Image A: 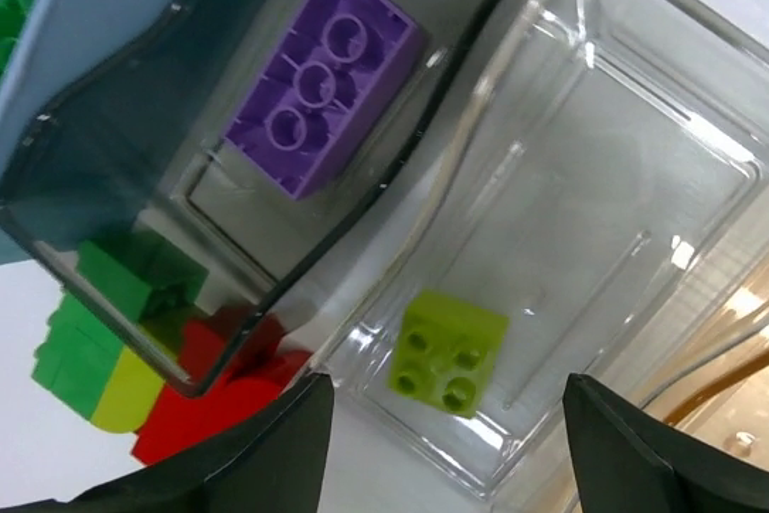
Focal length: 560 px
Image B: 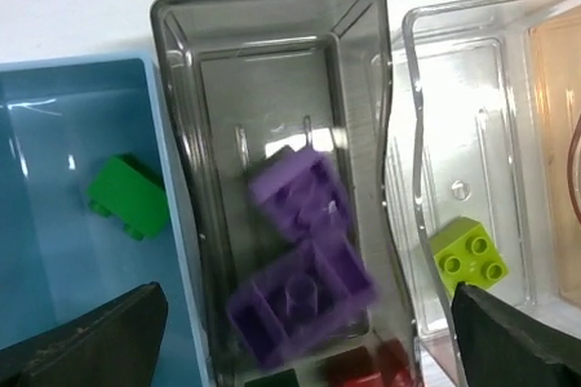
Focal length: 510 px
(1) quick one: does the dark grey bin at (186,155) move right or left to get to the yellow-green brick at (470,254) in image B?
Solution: Right
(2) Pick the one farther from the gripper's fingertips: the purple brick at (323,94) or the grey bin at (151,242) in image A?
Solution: The grey bin
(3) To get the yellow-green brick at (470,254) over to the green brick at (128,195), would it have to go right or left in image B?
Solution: Left
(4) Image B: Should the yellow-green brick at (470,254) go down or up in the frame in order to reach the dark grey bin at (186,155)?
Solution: Up
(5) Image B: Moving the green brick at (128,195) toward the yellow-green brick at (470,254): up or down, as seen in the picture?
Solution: Down
